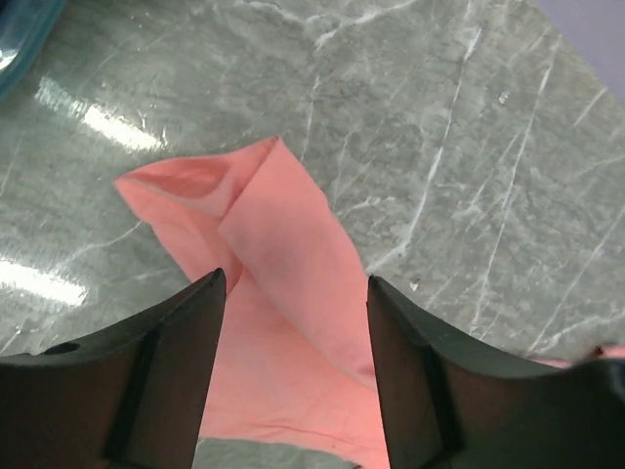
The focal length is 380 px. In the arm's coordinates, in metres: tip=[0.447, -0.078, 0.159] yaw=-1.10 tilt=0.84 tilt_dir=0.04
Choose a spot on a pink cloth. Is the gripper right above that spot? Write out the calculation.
Pink cloth: at (246, 212)
Spot straight below the gripper: (223, 238)
Offset right in the picture ≈ 0.017 m
Offset up in the picture ≈ 0.018 m
Picture right, in the arm's axes = (cos(yaw), sin(yaw)) = (cos(-1.10), sin(-1.10)) = (0.454, -0.891)
Picture up, in the arm's axes = (-sin(yaw), cos(yaw)) = (0.891, 0.454)
Move = offset right × picture right + offset up × picture up = 0.017 × (0.454, -0.891) + 0.018 × (0.891, 0.454) = (0.024, -0.007) m
Goal = tip + move = (0.447, -0.078) + (0.024, -0.007) = (0.471, -0.085) m
Length of the move = √(0.024² + (-0.007)²) = 0.025 m
Lined up (within 0.02 m)? 0.025 ≥ 0.02, so no
